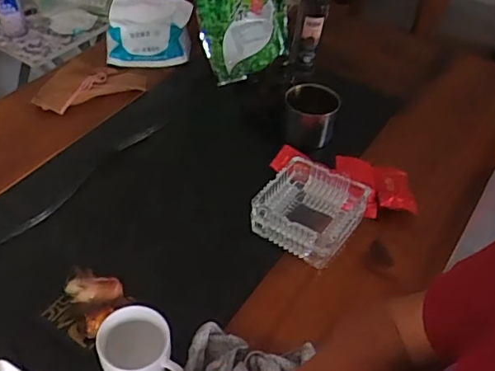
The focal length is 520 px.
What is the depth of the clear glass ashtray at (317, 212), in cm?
71.6
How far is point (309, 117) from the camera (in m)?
0.847
